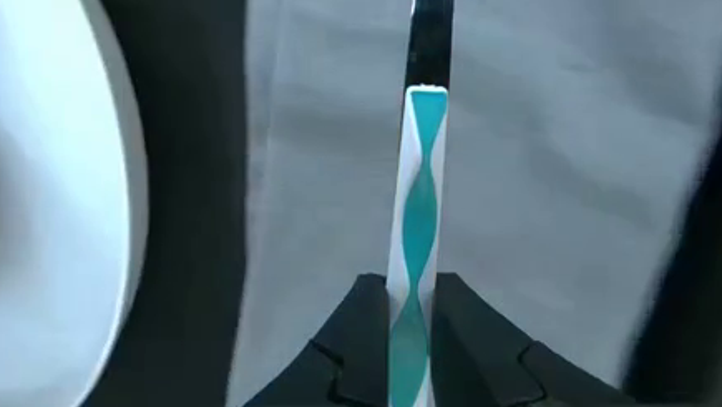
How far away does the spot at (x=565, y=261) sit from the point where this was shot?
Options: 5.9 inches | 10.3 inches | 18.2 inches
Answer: 5.9 inches
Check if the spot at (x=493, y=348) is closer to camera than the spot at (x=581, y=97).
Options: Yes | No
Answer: Yes
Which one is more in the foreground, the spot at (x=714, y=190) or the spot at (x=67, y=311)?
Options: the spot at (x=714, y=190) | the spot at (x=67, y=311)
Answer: the spot at (x=714, y=190)
